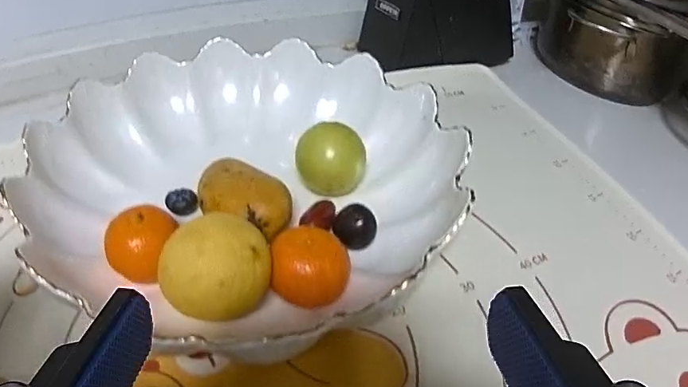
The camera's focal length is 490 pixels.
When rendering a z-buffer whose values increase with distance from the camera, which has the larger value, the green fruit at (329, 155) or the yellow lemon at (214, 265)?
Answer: the green fruit
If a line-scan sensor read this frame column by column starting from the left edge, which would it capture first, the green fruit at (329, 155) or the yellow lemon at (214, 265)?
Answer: the yellow lemon
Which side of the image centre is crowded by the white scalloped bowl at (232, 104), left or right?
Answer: left
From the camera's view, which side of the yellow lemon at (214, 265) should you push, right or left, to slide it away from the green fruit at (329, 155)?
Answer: right
